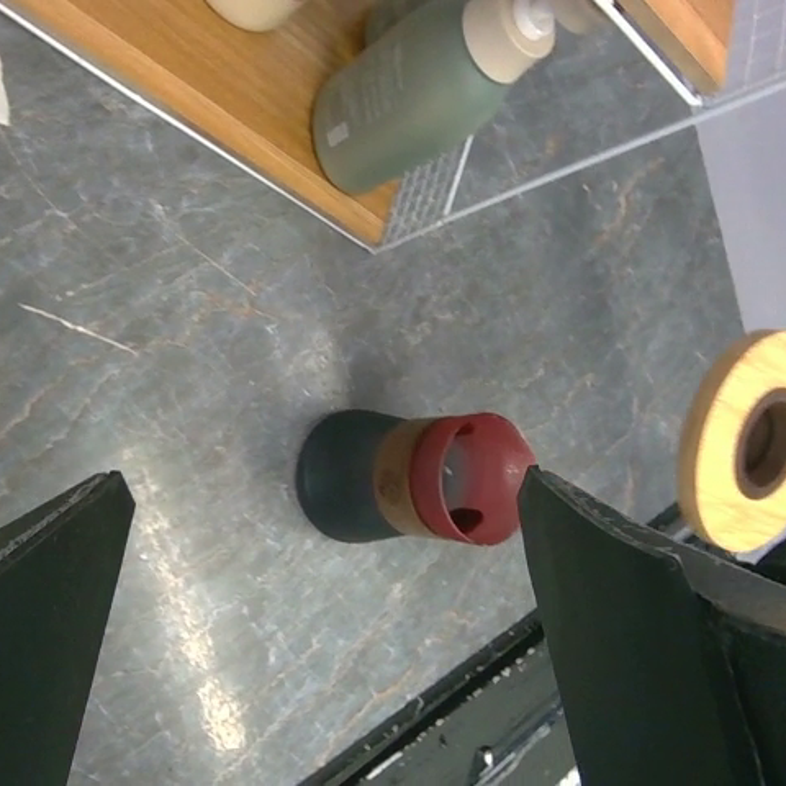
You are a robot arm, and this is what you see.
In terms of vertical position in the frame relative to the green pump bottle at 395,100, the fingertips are further down.
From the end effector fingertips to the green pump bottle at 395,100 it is 320 mm.
